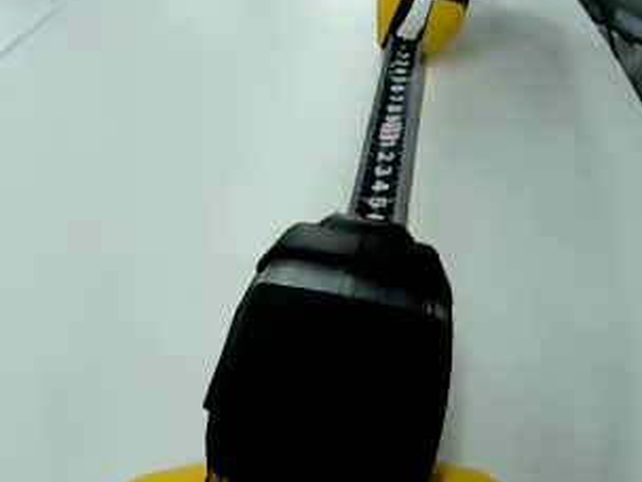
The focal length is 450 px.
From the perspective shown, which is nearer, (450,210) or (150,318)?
(150,318)

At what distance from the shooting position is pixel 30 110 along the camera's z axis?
0.267 m

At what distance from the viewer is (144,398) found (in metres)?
0.151

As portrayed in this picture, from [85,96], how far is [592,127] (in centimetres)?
35.3

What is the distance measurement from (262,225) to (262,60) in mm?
150

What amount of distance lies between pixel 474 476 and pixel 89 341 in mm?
152

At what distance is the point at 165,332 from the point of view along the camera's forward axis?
0.168m

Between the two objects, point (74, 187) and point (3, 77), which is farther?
point (3, 77)

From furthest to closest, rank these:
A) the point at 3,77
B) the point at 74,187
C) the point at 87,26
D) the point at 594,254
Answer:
1. the point at 87,26
2. the point at 3,77
3. the point at 74,187
4. the point at 594,254

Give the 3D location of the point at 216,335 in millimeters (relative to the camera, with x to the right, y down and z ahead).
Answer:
(-41, 36, 168)

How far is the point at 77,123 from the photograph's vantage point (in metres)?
0.253

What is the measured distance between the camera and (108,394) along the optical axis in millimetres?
151

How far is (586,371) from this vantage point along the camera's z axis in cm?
15.9

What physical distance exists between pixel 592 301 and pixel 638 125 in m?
0.185

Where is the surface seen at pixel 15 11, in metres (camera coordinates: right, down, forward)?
(-0.395, -0.302, 0.421)

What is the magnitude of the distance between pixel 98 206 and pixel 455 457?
7.88 inches

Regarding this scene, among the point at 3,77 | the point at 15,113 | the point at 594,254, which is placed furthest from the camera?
the point at 3,77

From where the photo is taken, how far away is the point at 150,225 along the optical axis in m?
0.201

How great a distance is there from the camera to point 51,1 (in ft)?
1.385

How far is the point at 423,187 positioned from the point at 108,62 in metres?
0.258

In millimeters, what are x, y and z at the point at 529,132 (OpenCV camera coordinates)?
(129, -69, 251)

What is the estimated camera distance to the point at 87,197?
0.212 metres
